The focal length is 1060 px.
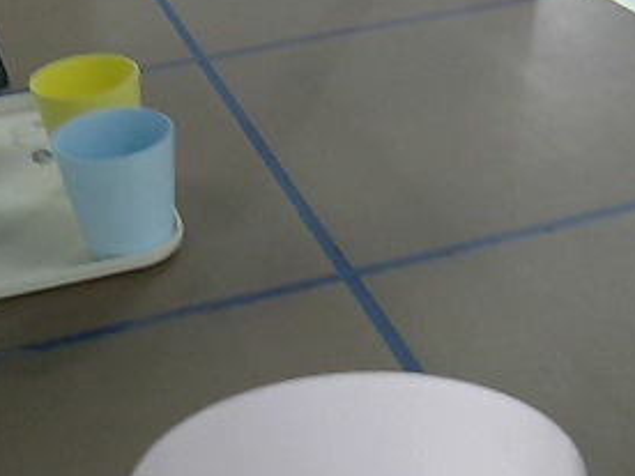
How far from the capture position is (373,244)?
67.3 centimetres

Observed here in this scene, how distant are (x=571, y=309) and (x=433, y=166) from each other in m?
0.18

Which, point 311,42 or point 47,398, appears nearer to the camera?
point 47,398

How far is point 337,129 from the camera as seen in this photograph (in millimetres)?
806

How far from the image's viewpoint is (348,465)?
13.2 cm

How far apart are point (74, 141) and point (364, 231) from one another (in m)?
0.19

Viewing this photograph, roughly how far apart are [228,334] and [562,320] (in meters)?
0.19

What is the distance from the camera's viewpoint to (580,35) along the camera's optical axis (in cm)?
92.4

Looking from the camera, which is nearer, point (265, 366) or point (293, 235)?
point (265, 366)

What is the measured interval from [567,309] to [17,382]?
31.0 centimetres

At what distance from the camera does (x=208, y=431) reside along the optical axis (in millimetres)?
142

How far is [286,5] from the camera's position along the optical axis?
102.6cm

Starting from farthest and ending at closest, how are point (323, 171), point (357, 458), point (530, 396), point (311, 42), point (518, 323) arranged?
point (311, 42), point (323, 171), point (518, 323), point (530, 396), point (357, 458)

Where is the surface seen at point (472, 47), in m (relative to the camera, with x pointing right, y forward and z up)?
(0.131, 0.921, 0.161)

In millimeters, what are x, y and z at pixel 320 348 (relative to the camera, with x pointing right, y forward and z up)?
(2, 589, -61)

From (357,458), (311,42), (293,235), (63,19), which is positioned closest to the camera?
(357,458)

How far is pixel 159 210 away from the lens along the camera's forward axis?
669 mm

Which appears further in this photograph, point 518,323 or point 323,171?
point 323,171

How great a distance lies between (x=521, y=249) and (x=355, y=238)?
0.339ft

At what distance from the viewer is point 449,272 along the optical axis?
641mm

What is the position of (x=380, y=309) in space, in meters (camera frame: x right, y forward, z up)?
(0.037, 0.615, -0.041)

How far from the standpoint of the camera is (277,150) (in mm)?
784

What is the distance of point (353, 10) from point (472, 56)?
0.498ft
